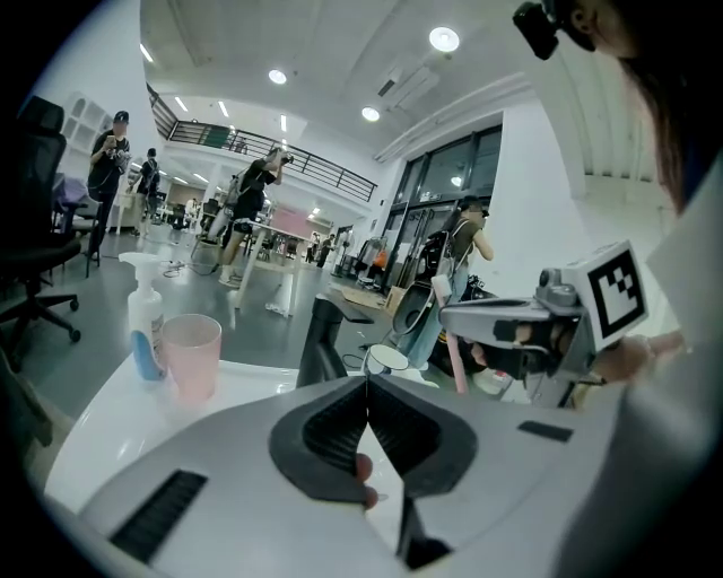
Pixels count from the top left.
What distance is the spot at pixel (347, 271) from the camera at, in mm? 5612 mm
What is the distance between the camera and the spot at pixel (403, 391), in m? 0.079 m
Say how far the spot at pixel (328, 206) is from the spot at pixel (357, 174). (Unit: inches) 61.6 in
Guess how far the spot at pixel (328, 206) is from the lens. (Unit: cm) 572.8 cm
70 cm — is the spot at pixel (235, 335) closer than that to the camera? No
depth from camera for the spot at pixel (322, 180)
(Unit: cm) 505.5 cm
